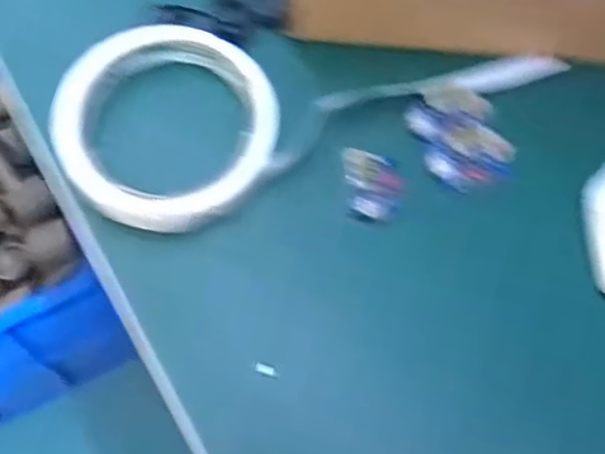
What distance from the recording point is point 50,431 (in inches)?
37.33

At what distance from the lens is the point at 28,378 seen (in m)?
0.935

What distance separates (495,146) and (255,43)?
0.387 ft

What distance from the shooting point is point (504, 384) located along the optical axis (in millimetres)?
326

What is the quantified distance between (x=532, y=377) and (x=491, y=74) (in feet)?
0.433

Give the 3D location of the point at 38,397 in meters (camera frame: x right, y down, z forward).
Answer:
(-0.357, 0.228, 0.940)

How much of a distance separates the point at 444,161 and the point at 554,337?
0.279ft

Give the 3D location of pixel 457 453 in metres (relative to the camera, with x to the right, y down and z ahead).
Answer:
(0.065, 0.098, 0.332)

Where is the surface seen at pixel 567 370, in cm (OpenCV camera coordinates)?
(10.5, 5.7, 31.1)

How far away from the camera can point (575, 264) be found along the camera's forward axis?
0.312 metres

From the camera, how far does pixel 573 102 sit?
0.333 metres

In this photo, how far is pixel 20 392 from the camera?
0.938 m

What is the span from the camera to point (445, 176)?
12.34 inches

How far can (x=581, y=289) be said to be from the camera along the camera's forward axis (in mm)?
310

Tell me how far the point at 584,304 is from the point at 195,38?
19.7 centimetres

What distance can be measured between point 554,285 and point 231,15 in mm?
188

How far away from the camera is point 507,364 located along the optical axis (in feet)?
1.070

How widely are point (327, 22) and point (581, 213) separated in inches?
5.42
